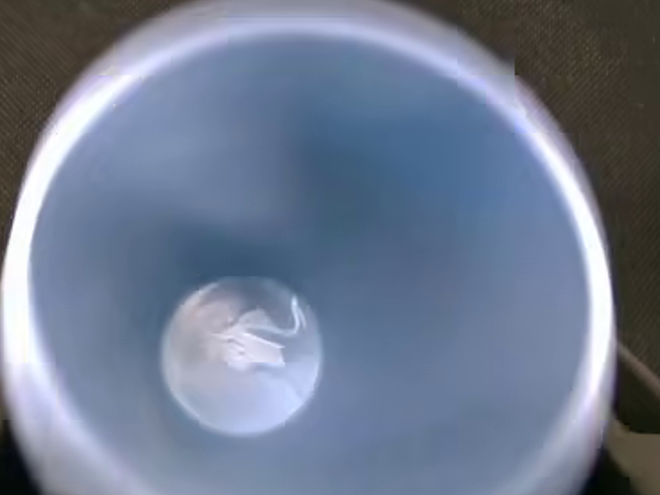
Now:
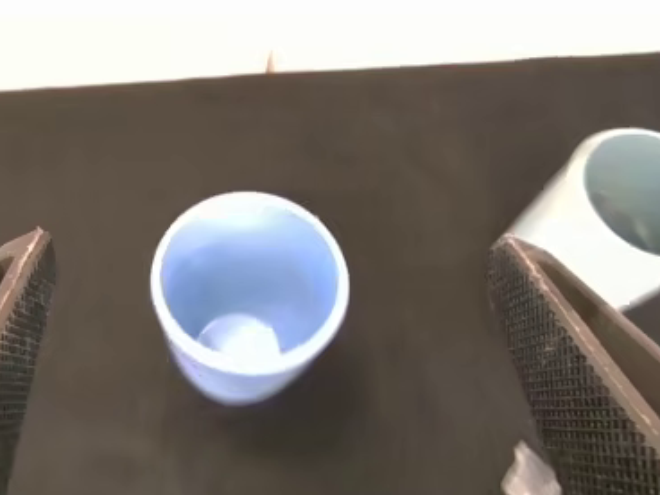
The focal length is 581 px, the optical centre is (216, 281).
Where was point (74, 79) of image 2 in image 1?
out of view
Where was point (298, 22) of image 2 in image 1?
out of view
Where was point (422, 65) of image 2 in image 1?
out of view
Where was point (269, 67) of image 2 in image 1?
out of view
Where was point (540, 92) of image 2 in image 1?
out of view
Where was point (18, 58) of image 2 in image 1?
out of view
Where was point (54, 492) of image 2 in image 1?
out of view
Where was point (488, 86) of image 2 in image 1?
out of view
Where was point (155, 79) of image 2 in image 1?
out of view
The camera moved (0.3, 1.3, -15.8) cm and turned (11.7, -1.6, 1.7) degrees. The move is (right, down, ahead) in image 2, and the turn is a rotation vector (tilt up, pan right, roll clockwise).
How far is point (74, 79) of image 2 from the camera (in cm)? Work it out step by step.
In image 1: out of view, so can't triangulate
Depth ≈ 40.8 cm
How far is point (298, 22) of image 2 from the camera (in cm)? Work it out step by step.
In image 1: out of view, so can't triangulate
Depth ≈ 38.6 cm
